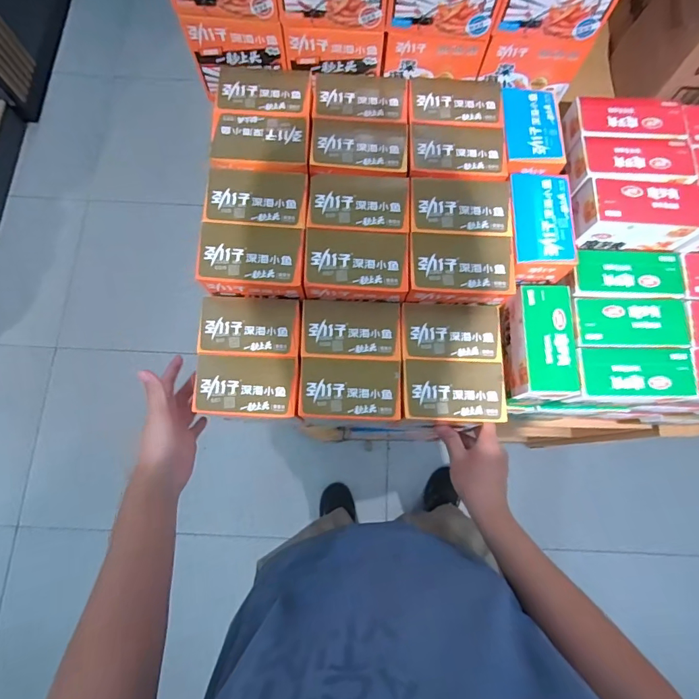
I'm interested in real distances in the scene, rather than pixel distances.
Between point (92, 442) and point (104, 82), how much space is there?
163.6cm

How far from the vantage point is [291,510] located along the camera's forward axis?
144.7cm

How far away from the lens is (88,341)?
5.294 ft

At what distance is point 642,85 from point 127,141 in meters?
2.272

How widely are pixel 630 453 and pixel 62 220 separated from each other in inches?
92.86

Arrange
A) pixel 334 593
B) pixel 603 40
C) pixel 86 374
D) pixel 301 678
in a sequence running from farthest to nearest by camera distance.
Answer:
pixel 86 374
pixel 603 40
pixel 334 593
pixel 301 678

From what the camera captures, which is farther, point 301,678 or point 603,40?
point 603,40

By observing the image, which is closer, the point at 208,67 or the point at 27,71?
the point at 208,67

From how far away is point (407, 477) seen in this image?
4.793ft

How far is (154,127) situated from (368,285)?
2279 mm

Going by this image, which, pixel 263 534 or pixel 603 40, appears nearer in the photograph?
pixel 603 40

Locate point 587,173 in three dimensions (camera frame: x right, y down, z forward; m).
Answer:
(0.296, -0.218, 0.541)

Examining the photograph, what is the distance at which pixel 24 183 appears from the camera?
1.803m

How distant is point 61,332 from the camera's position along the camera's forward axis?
158.3 cm

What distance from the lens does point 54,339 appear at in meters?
1.563

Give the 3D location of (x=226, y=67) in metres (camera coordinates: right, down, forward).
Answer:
(-0.159, -0.365, 0.564)

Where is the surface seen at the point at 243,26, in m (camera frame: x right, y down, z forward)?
(-0.125, -0.381, 0.514)

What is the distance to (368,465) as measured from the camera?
1489 mm

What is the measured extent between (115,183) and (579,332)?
2318mm

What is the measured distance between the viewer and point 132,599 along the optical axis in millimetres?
418

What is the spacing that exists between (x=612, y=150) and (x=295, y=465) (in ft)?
4.069

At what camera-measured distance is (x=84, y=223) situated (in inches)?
66.55

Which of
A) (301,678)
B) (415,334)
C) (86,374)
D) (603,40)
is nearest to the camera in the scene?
(301,678)
